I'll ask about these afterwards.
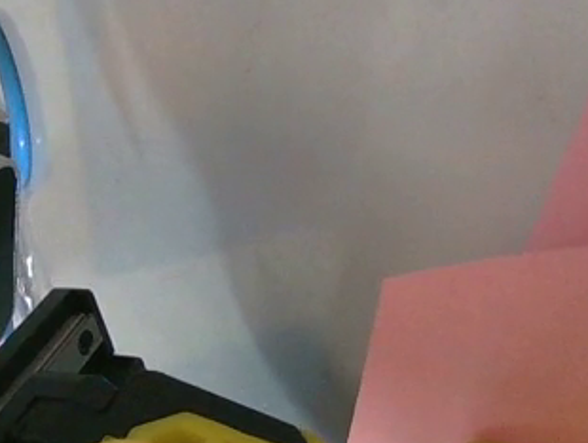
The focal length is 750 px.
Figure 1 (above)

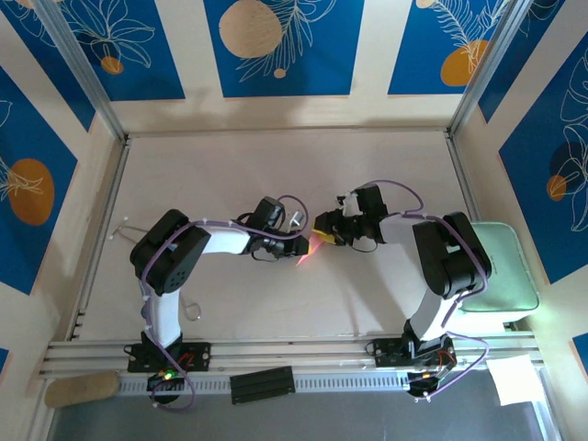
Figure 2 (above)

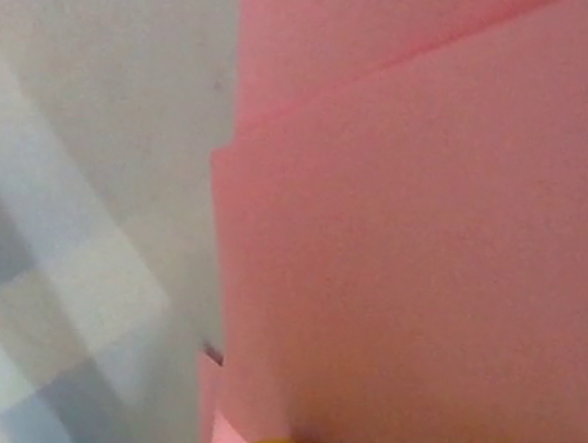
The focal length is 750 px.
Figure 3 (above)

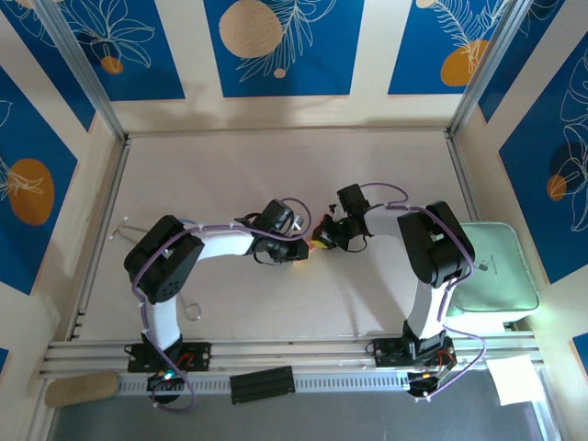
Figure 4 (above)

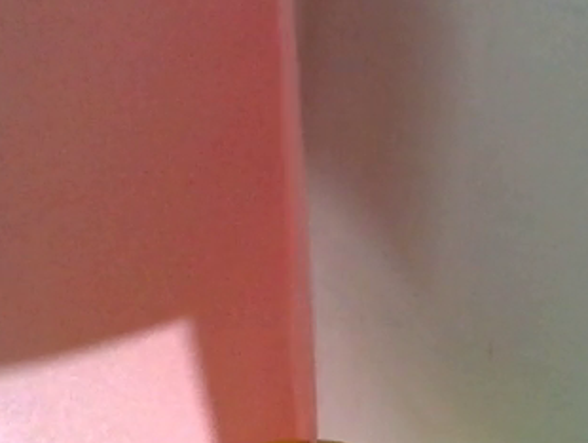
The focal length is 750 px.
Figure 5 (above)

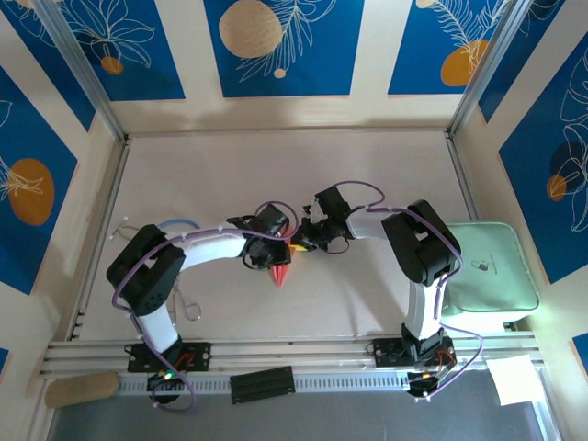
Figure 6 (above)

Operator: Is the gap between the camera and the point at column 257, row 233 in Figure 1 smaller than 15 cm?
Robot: no
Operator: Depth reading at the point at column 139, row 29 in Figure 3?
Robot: 7.9 cm or so.
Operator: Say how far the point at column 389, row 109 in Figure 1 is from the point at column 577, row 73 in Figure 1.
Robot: ~4.2 cm
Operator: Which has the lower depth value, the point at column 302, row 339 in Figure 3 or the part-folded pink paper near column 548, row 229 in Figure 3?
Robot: That's the part-folded pink paper near column 548, row 229 in Figure 3.
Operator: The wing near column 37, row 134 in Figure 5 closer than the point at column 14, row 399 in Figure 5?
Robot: yes
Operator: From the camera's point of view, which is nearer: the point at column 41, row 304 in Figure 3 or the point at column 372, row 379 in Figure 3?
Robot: The nearer one is the point at column 372, row 379 in Figure 3.
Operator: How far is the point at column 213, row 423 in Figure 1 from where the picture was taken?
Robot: Estimated at 14.9 cm.
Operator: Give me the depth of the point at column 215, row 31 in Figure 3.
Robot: The camera is 7.1 cm from the point at column 215, row 31 in Figure 3.
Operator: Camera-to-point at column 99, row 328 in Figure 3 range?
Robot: That's 12.5 cm.
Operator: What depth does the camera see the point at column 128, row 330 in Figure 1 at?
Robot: It's 31.4 cm away.
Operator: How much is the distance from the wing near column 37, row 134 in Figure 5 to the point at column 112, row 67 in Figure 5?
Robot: I'd say 1.8 cm.
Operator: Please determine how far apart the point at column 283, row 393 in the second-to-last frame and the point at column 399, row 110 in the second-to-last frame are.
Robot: Somewhere around 5.1 cm.
